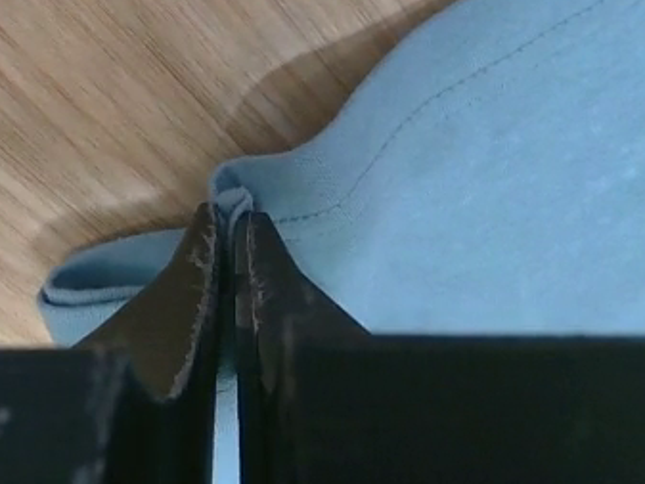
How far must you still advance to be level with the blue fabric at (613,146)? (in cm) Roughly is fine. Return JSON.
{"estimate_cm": 2}
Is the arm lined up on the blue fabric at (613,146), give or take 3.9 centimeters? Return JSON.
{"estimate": false}
